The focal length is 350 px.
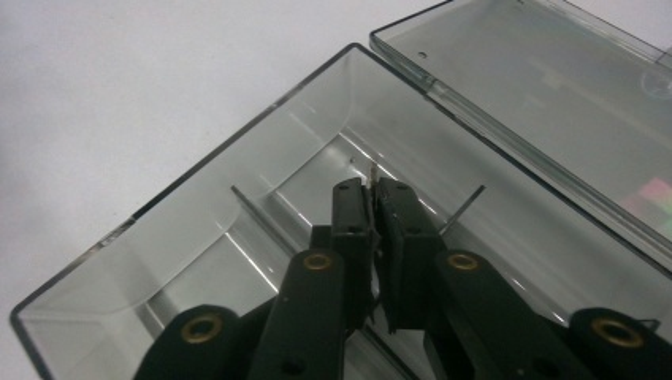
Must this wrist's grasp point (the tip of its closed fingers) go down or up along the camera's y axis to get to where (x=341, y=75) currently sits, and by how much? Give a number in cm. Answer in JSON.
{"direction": "up", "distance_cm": 4.6}

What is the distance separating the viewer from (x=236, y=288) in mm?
127

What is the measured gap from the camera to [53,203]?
0.469 ft

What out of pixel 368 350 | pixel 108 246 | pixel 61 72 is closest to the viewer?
pixel 108 246

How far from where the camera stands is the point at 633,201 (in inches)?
5.34

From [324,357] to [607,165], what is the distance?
0.499 ft

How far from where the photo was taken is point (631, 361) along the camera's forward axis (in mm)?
49

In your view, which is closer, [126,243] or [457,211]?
[126,243]

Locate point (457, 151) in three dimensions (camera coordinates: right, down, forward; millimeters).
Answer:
(52, -16, 147)

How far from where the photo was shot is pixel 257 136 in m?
0.107

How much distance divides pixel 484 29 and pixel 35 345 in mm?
209

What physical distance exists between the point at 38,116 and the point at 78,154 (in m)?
0.033

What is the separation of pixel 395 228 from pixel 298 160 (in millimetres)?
74

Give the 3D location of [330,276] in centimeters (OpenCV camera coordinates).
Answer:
(-0.1, 1.7, 6.6)

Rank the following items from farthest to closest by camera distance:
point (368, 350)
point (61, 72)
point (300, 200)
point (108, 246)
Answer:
point (61, 72) > point (300, 200) > point (368, 350) > point (108, 246)

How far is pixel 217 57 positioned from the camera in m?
0.171

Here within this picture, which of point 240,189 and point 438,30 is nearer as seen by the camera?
point 240,189

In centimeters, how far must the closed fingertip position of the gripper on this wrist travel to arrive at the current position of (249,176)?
4.2

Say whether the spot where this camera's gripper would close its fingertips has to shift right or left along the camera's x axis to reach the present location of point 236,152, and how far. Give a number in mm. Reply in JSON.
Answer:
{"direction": "left", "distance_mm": 39}

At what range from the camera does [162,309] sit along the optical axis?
125mm

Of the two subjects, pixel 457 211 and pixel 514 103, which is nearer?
pixel 457 211

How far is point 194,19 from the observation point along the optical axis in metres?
0.183

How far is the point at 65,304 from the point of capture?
93 millimetres

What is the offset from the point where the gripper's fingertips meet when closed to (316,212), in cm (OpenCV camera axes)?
(-1.7, 0.3, 2.5)

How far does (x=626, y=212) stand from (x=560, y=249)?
0.032 metres

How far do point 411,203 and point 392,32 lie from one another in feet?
0.392

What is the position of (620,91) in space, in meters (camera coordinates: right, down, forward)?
(0.130, -0.045, 0.156)
